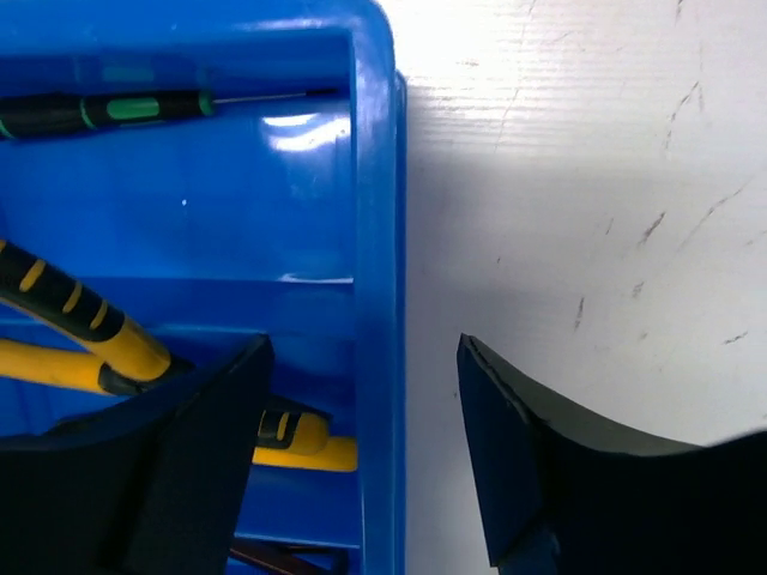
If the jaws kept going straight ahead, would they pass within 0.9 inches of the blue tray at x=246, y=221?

no

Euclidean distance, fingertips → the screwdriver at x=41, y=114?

approximately 6.2 inches

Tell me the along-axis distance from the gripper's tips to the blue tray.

approximately 2.8 inches

